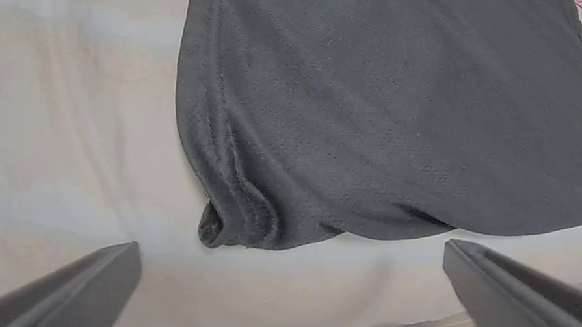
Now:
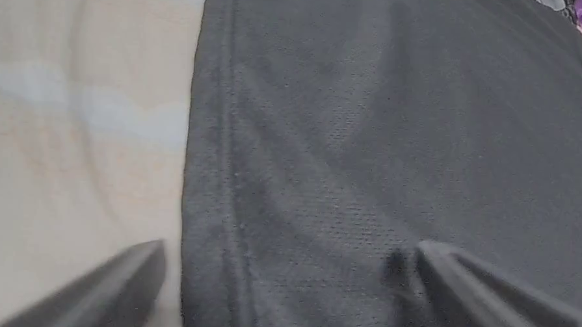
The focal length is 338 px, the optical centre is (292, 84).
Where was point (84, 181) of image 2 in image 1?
[86, 71]
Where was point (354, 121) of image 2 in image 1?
[318, 36]
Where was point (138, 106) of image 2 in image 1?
[131, 18]
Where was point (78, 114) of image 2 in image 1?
[81, 24]
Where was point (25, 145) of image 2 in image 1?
[38, 47]
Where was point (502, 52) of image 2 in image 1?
out of view
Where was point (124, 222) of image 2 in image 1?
[117, 101]
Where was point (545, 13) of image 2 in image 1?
out of view
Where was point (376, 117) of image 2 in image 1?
[340, 34]
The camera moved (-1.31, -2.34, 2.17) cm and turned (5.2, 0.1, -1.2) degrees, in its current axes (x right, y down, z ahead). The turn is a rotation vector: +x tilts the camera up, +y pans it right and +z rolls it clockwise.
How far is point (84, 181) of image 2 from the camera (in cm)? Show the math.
Match in image 1: (86, 71)
Lens distortion: too large to triangulate
Depth ≈ 8.4 cm
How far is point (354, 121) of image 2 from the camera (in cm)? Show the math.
Match in image 1: (318, 36)
Lens distortion: small
Without the rotation = (318, 36) rotated by (-5.2, -0.1, 1.2) degrees = (318, 68)
Disparity in y = 68 − 121 = -53 px
Pixels from centre = 68 − 84 = -16 px
Depth = (focal length × move down − pixels from centre × move ahead) ÷ disparity = (338 × (-2.34) − (-16) × 2.17) ÷ (-53) = (-790.92 − (-34.72)) ÷ (-53) = -756.2 ÷ (-53) = 14.3 cm
